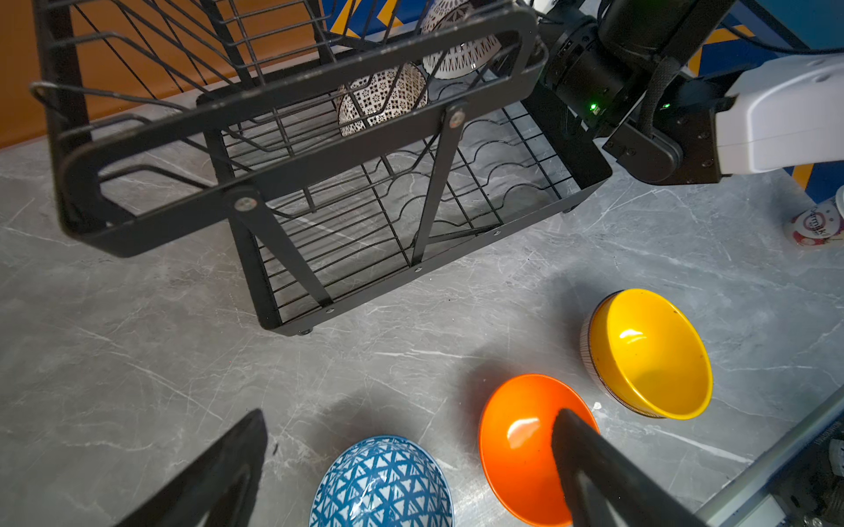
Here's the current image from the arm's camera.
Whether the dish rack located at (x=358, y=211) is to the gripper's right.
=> no
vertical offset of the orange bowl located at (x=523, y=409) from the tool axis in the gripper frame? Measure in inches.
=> down: 6.8 inches
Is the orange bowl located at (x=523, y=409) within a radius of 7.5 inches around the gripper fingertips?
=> no
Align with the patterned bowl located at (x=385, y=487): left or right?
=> left
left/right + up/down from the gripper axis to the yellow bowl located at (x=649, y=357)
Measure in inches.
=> right: 9.9 inches, then down: 5.6 inches
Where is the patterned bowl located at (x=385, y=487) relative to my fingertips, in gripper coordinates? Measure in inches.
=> left: 1.1 inches, then down: 8.9 inches, then forward: 3.9 inches
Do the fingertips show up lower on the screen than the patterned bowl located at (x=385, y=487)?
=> no
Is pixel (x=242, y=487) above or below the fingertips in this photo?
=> below
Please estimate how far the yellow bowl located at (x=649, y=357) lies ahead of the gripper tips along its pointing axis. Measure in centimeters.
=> 17.3 centimeters
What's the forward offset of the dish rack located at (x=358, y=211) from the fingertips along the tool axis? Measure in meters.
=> 0.302 meters
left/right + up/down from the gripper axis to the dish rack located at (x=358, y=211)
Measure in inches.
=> left: 2.7 inches, then down: 1.3 inches
